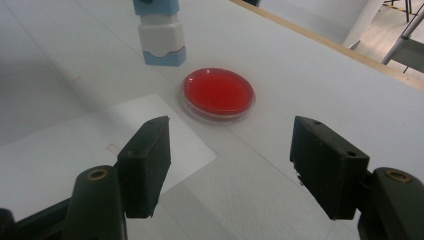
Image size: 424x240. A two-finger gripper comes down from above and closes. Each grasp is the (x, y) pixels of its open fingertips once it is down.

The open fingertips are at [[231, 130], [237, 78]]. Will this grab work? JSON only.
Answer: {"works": true}

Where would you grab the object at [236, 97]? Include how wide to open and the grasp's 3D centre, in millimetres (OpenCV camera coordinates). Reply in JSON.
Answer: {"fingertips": [[176, 89], [257, 106]], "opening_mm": 90, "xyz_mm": [6, -24, 237]}

